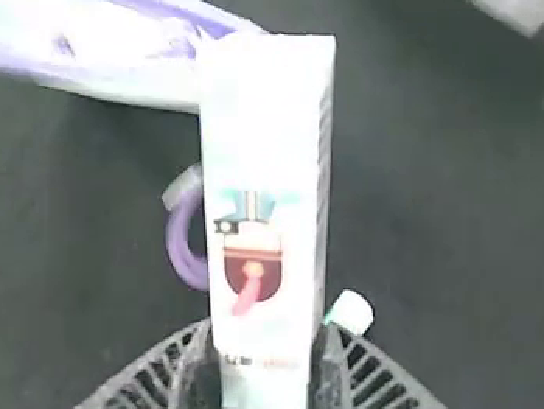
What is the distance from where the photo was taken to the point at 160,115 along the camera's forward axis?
0.439 metres

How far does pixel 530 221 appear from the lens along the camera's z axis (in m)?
0.409

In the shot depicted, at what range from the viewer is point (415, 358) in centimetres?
37.1

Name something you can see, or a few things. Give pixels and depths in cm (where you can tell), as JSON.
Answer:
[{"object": "small mint-and-white box", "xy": [266, 210]}, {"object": "pouch", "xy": [66, 16], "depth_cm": 25.4}]

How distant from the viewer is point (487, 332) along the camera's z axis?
0.378 meters

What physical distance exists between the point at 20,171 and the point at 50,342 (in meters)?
0.106

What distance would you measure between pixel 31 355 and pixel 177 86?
200mm

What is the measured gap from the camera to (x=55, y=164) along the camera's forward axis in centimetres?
42.2

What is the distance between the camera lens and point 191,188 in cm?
41.0

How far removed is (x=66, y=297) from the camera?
38.6 centimetres

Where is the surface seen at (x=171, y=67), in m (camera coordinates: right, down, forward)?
(-0.034, -0.046, 0.242)

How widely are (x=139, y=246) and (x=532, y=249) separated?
0.225m

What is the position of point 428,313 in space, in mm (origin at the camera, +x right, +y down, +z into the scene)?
(86, 60, 383)

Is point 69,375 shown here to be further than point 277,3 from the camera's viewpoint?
No

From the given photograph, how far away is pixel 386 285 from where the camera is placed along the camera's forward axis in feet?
1.278

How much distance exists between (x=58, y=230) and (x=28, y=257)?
0.021m
